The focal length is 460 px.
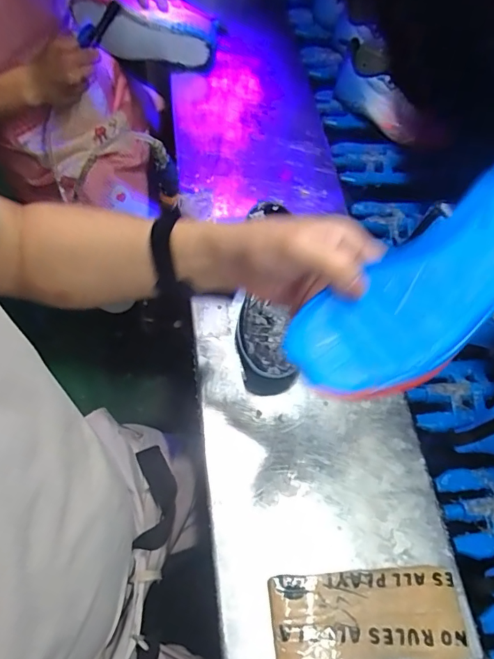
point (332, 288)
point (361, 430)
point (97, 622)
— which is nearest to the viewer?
point (332, 288)

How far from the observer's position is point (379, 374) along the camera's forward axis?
32.1 centimetres

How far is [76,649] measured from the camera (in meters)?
0.35

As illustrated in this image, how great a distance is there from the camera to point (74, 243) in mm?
420

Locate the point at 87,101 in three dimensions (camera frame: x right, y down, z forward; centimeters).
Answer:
(-29.5, -41.5, 87.7)

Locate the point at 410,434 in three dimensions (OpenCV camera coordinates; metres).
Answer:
(0.185, 0.121, 0.518)

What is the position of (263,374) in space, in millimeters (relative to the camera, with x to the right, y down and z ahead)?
(19, 53, 518)

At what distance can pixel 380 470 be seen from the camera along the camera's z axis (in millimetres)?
491

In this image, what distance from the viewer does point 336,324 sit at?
1.109ft

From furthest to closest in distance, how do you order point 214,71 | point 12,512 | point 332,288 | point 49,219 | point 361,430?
point 214,71 > point 361,430 > point 49,219 > point 332,288 > point 12,512

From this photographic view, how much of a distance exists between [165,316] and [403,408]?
1.309 ft

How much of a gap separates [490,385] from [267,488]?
34.0cm

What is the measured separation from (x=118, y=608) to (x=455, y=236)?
1.430 ft

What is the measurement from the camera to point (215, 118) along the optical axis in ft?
2.55

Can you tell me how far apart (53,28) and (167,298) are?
1.430 feet

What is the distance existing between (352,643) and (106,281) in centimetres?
39.5

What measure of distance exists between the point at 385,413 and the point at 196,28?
702mm

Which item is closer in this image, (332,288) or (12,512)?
(12,512)

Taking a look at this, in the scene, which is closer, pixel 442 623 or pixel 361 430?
pixel 442 623

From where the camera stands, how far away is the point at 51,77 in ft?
2.39

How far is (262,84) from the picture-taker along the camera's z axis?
0.84m

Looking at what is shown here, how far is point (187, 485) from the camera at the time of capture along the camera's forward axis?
622mm
